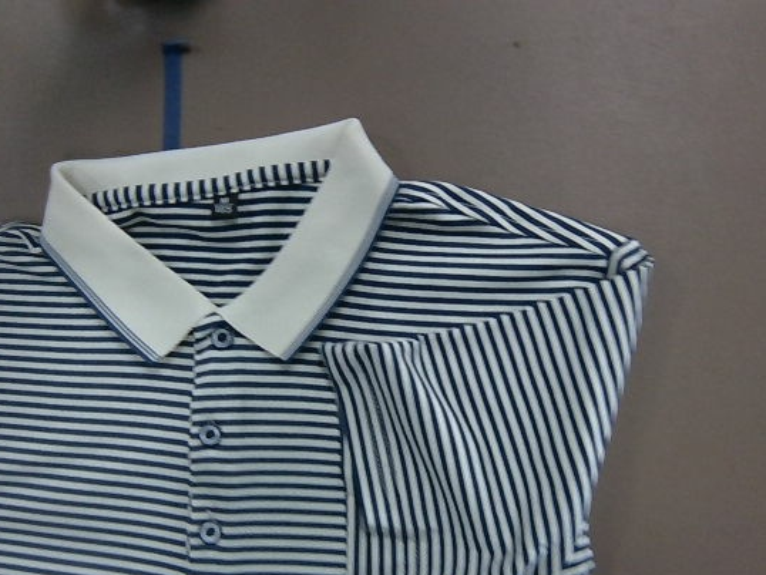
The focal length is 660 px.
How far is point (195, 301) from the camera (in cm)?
34.0
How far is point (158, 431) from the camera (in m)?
0.340
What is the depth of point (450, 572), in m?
0.311
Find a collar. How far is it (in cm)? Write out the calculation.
Position in the image: (134, 291)
Endpoints: (70, 276), (376, 230)
Size in the image = sqrt((376 - 70)^2 + (276 - 230)^2) = 309 px
Physical size: about 16.3 cm
Depth = focal length * physical size / size in the image = 660 * 16.3 / 309 = 34.8 cm
